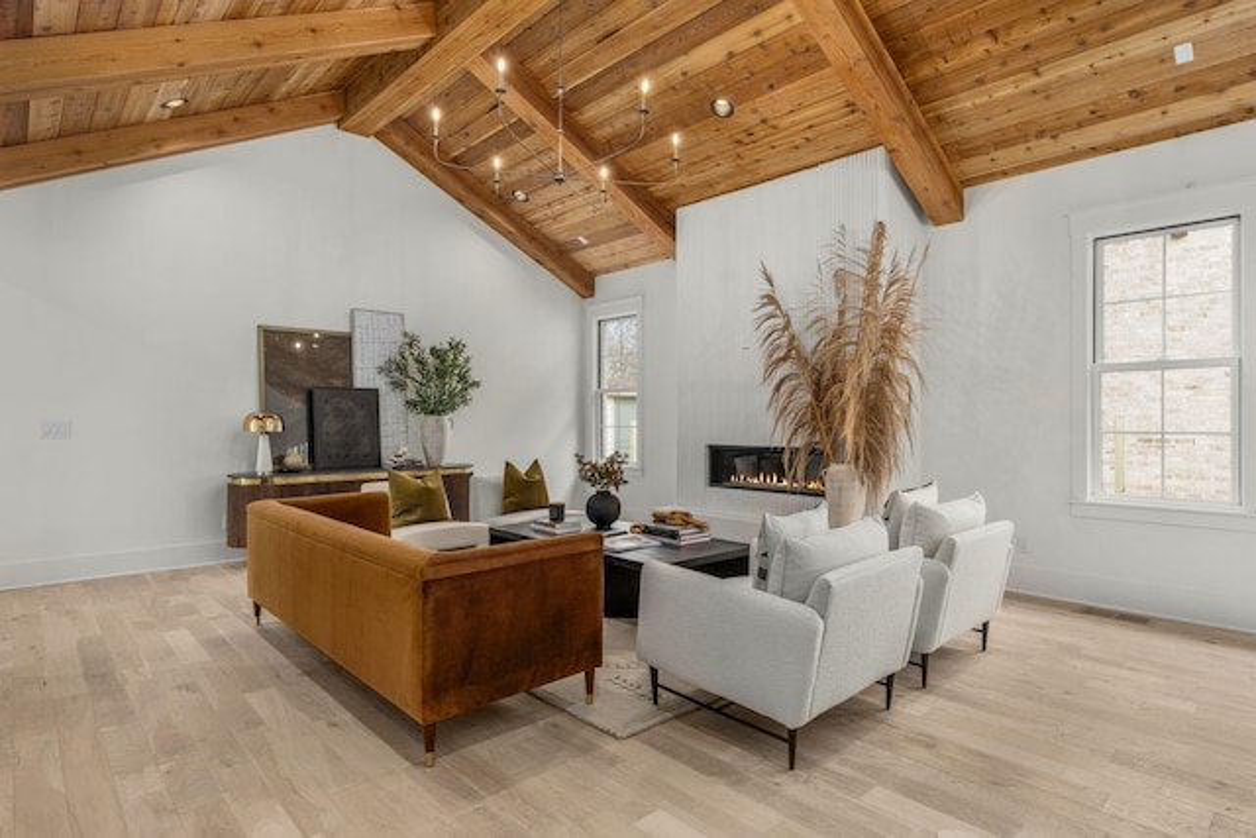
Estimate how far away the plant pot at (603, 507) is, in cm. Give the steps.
Edges: (603, 489), (603, 531)
Actual size ≈ 26.1 cm
Size in pixels = 531 − 489 = 42 px
Focal length ≈ 710 px
Distance = focal length × actual size / size in pixels = 710 × 26.1 / 42 = 441.2 cm
